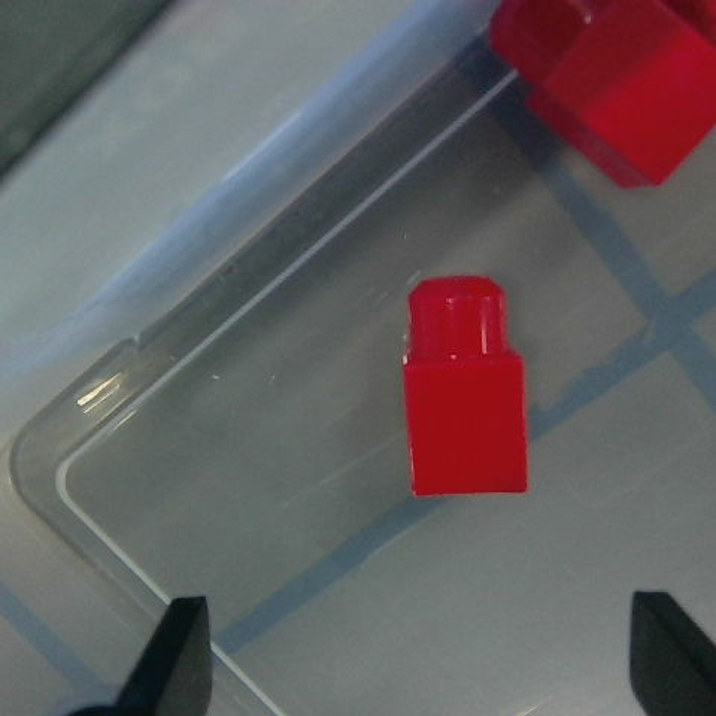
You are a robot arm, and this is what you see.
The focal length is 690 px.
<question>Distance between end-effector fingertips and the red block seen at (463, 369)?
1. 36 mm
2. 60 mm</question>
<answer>2. 60 mm</answer>
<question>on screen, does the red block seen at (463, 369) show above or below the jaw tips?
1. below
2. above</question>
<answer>2. above</answer>
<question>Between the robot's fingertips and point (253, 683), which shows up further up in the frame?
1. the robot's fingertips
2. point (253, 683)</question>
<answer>1. the robot's fingertips</answer>
